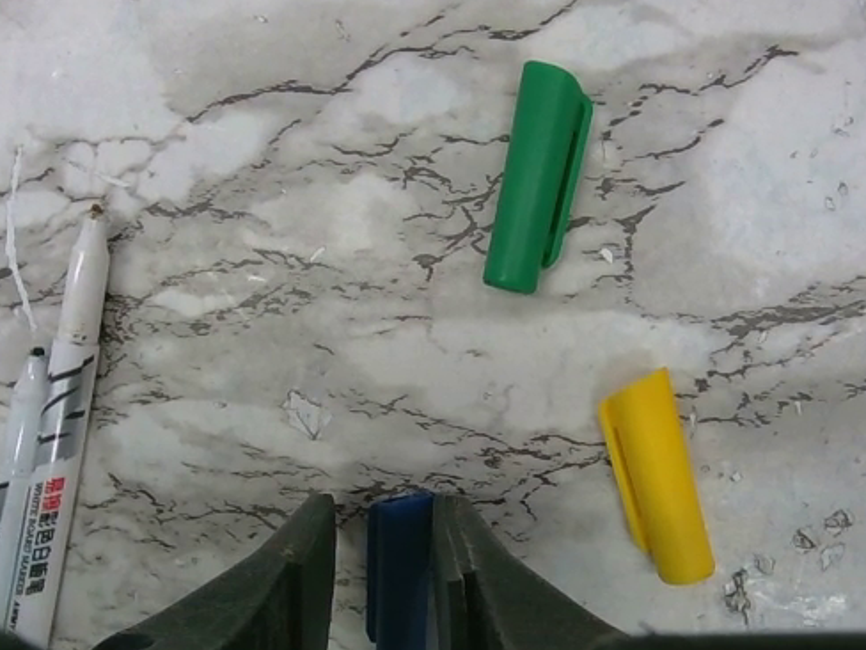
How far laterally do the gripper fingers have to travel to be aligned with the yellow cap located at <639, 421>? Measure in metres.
right by 0.049

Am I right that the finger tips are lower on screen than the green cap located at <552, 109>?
yes

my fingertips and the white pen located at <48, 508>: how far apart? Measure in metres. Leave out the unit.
0.082

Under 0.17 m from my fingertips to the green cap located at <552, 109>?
yes

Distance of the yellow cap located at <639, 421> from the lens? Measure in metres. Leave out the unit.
0.132

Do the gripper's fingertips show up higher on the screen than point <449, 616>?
yes

